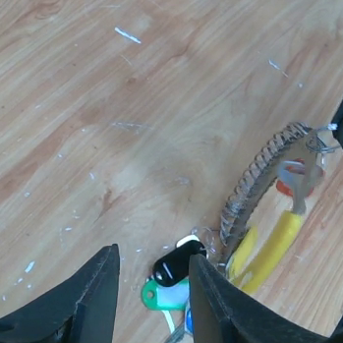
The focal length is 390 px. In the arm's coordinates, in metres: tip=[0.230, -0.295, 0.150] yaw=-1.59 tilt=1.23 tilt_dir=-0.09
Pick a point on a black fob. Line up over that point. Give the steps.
Black fob: at (174, 264)
Going straight down, the gripper lands at: (117, 300)
Offset right in the image: about 0.038 m
Offset up in the image: about 0.027 m
Image right, in the arm's axes = (cos(yaw), sin(yaw)) = (cos(-1.59), sin(-1.59)) = (-0.019, -1.000)
Image up, in the arm's axes = (-sin(yaw), cos(yaw)) = (1.000, -0.019)
Move = offset right * image right + offset up * image up = 0.038 * (-0.019, -1.000) + 0.027 * (1.000, -0.019) = (0.026, -0.039) m
New position = tip + move = (0.230, -0.295) + (0.026, -0.039) = (0.256, -0.334) m
Distance to move = sqrt(0.026^2 + (-0.039)^2) = 0.047 m
Lined up before the move (within 0.02 m)? 0.047 >= 0.02, so no
